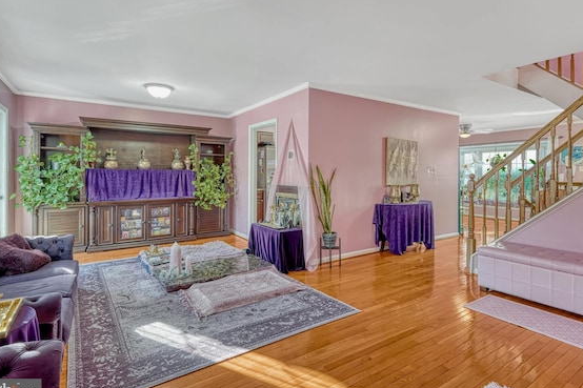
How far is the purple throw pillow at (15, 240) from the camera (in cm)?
307.0
